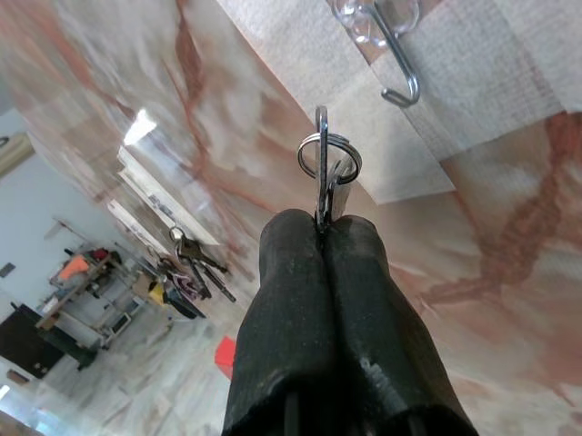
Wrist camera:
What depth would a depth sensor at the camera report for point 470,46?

Approx. 0.075 m

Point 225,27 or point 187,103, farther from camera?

Point 187,103

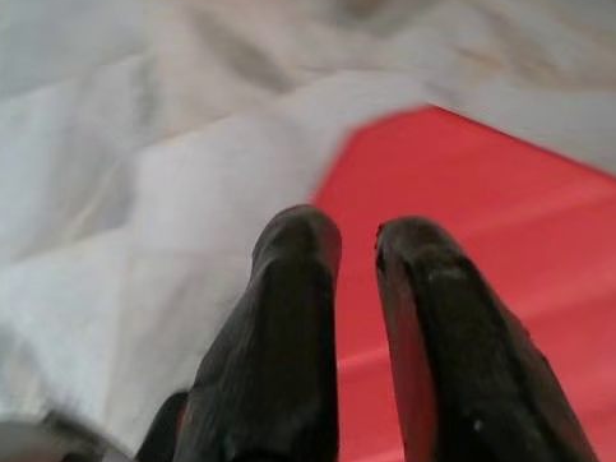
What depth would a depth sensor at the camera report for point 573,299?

Approx. 0.244 m

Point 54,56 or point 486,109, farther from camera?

Point 54,56

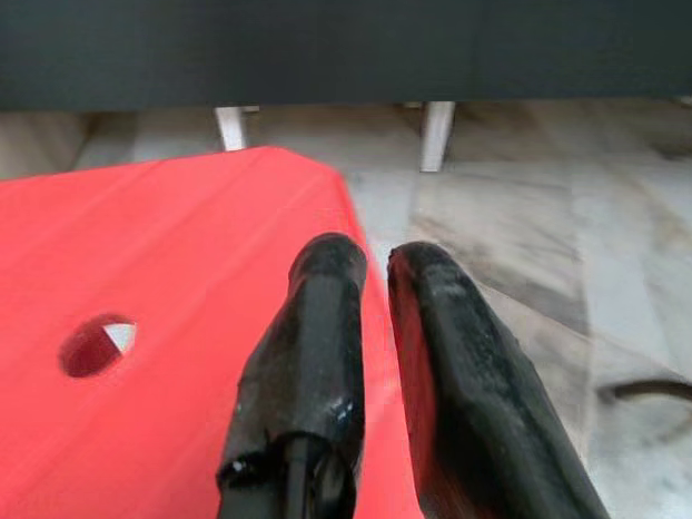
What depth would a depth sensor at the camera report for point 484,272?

Approx. 0.756 m

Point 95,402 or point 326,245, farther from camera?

Point 95,402

